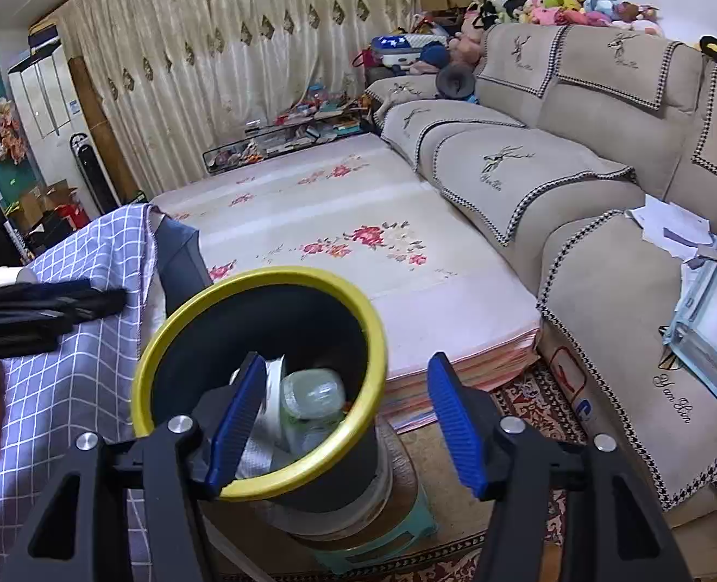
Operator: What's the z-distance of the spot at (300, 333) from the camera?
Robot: 36.3 cm.
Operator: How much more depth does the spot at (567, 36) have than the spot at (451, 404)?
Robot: 81.3 cm.
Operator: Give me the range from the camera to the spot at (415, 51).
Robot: 169.5 cm.
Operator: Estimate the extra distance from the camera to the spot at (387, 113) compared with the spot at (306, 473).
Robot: 158.2 cm.
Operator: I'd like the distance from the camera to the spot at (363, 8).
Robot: 192.2 cm.
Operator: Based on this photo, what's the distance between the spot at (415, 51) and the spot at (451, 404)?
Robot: 225.2 cm.
